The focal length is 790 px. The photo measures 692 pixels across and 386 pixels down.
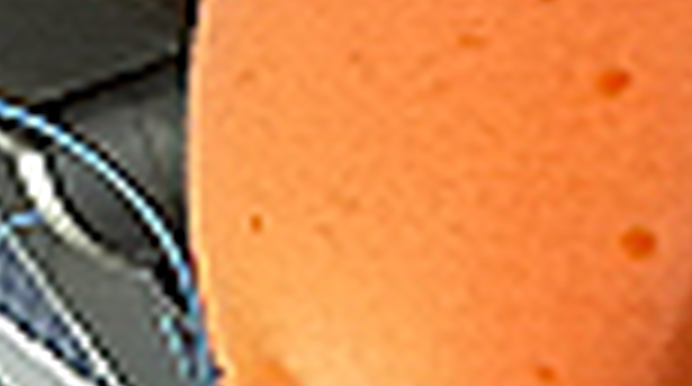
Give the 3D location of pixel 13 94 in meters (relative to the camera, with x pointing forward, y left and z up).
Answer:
(0.308, 0.129, 0.039)

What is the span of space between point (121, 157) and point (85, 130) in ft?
0.062

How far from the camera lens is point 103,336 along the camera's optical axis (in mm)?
503

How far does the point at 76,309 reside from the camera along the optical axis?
510mm

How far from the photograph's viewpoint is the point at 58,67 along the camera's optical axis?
28.5 cm

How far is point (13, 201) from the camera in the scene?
52.7 cm

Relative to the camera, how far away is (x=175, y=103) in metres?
0.299

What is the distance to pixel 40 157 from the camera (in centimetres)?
34.6

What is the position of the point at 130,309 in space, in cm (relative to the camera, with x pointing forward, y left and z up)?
(48.4, 13.1, -7.1)

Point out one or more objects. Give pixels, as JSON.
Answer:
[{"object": "sponge", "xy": [579, 166]}]

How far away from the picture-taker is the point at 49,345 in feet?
3.735

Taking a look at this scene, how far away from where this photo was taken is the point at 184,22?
0.835ft
